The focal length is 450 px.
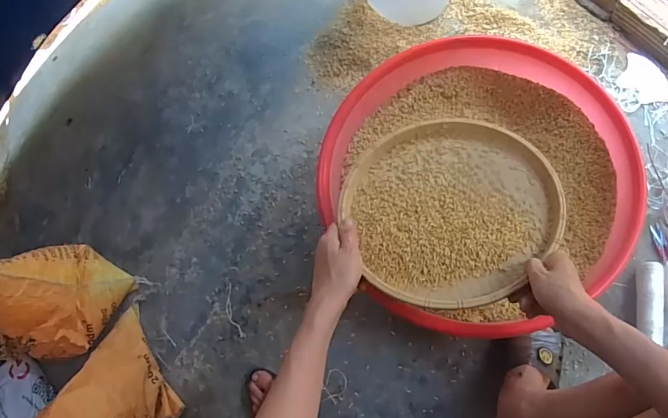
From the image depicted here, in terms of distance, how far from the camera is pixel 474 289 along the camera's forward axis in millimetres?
460

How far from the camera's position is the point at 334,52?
33.61 inches

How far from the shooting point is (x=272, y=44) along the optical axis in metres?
0.94

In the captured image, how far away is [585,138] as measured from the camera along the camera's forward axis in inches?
24.56

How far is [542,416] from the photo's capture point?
0.48 m

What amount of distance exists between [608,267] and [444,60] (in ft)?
1.38

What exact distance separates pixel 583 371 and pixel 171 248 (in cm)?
77.0

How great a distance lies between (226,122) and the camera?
0.89 m

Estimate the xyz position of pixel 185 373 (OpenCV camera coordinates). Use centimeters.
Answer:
(-28.3, 27.3, 74.8)

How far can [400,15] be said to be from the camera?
33.24 inches

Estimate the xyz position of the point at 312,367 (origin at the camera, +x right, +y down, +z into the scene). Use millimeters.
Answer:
(-26, 155, 432)

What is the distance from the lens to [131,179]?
927mm

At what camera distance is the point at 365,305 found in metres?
0.71

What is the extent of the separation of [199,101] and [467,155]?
2.030ft

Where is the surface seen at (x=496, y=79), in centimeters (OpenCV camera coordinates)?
(25.4, -22.2, 69.5)
